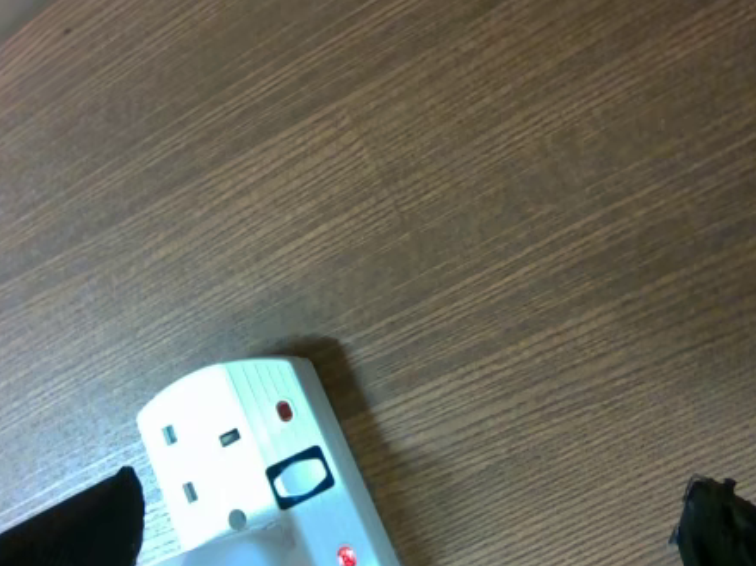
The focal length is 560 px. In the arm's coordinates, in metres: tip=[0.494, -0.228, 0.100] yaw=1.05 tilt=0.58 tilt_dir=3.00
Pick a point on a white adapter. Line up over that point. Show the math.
White adapter: pixel (286, 546)
Going straight down, the gripper lands at: (486, 430)
Offset right in the image ≈ -0.056 m
Offset up in the image ≈ -0.032 m
Image right, in the arm's axes = (cos(yaw), sin(yaw)) = (cos(1.05), sin(1.05)) = (0.498, 0.867)
Image up, in the arm's axes = (-sin(yaw), cos(yaw)) = (-0.867, 0.498)
Move = offset right · image right + offset up · image up = -0.056 · (0.498, 0.867) + (-0.032) · (-0.867, 0.498) = (0.000, -0.064) m
Goal = tip + move = (0.494, -0.228) + (0.000, -0.064) = (0.494, -0.292) m
Length of the move = √(0.000² + (-0.064)²) = 0.064 m
Lined up before the move (within 0.02 m)? 0.064 ≥ 0.02, so no
